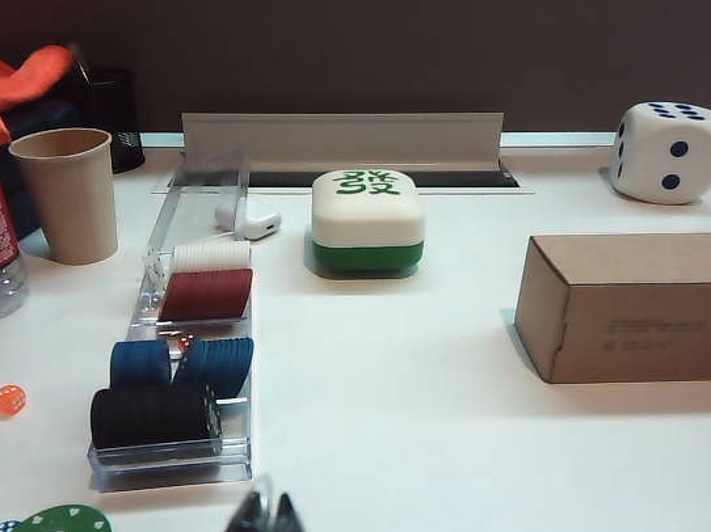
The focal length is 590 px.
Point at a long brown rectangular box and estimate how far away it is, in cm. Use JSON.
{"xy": [629, 307], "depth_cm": 32.8}
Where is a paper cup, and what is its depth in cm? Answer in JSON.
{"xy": [66, 193], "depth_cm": 44.8}
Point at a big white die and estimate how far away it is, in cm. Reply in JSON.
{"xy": [668, 151], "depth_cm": 55.6}
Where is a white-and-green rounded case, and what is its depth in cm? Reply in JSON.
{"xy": [369, 219], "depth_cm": 43.4}
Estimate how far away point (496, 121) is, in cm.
67.1
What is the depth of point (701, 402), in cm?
33.7
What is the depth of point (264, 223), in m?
0.514
